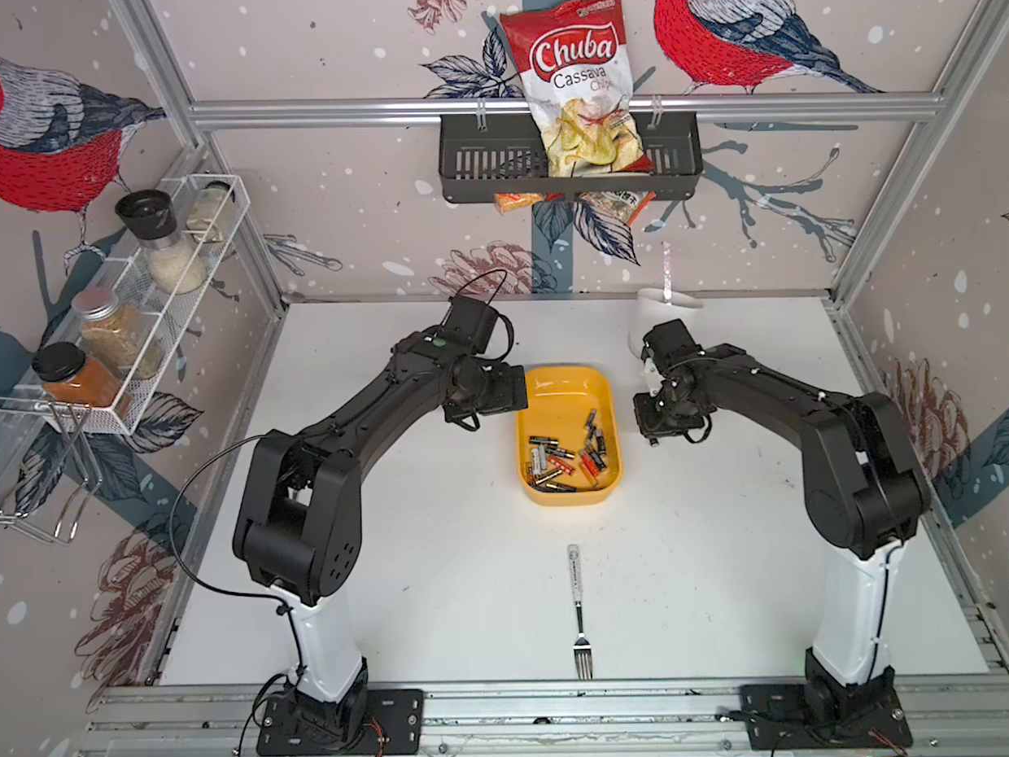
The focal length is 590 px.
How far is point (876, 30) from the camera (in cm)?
89.2
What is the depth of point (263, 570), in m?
0.515
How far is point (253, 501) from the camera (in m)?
0.504
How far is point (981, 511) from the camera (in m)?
0.917
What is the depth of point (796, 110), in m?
0.963
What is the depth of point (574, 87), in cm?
84.5
